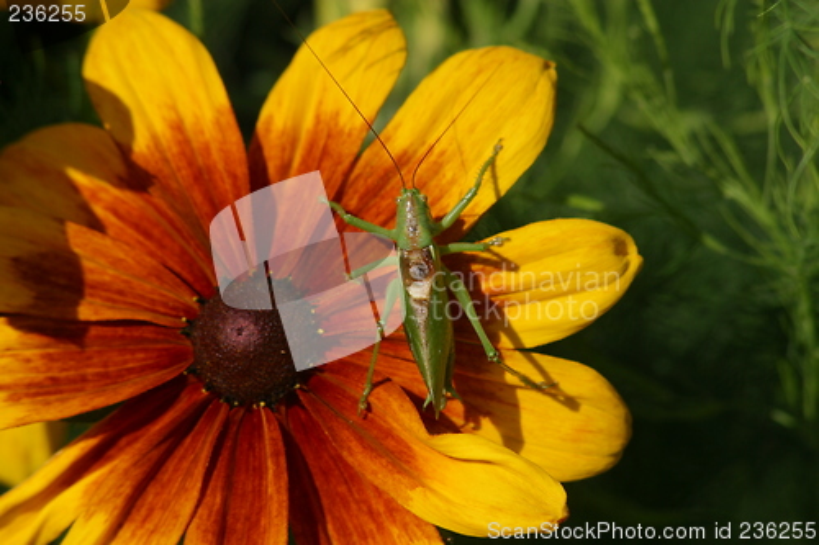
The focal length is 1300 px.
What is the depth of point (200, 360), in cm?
20.4
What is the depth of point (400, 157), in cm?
20.3
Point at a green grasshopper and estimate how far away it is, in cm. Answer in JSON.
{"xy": [428, 292], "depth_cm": 19.9}
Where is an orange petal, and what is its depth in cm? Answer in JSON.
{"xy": [431, 460], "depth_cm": 18.9}
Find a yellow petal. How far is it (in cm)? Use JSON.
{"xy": [524, 413], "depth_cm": 19.4}
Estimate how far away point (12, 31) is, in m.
0.23
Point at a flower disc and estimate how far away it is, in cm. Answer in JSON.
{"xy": [243, 347], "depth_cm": 19.9}
